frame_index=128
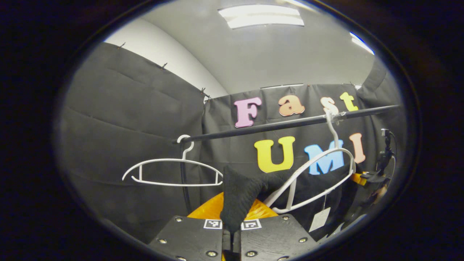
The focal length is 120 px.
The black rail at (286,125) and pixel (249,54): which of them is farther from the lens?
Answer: pixel (249,54)
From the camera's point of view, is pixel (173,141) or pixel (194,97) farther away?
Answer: pixel (194,97)
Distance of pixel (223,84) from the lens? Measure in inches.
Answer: 106.0in
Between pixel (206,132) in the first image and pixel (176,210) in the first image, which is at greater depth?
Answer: pixel (206,132) in the first image
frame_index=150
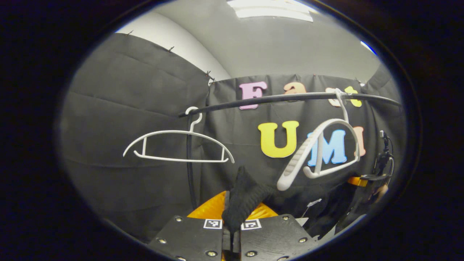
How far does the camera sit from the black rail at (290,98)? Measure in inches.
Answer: 9.2in
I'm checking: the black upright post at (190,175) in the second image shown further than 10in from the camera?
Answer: yes
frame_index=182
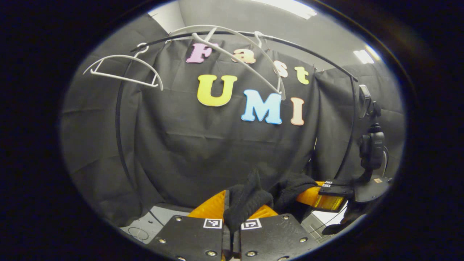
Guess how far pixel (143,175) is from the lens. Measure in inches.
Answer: 28.3in
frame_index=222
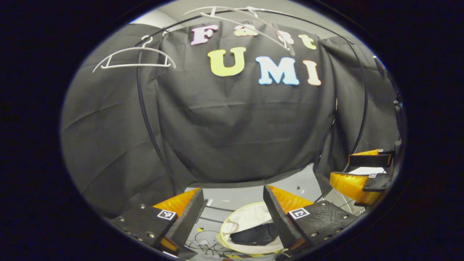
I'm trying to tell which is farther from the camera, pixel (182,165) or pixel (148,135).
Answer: pixel (182,165)
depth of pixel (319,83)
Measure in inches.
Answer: 28.1in
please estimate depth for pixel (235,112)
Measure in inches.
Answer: 33.3in
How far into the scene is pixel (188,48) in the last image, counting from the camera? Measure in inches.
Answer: 28.5in
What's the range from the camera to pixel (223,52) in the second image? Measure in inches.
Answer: 74.3in
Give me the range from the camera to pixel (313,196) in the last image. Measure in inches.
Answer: 28.6in
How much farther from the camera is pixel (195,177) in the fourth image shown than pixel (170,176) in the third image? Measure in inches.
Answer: 12.1in
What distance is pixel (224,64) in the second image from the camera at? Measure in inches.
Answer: 89.8in
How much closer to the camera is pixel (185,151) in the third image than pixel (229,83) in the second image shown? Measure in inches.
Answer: 15.1in
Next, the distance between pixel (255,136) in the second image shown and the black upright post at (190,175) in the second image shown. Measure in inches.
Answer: 25.6in
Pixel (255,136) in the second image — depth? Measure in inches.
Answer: 35.5in
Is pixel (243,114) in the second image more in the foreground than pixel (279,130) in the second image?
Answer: no
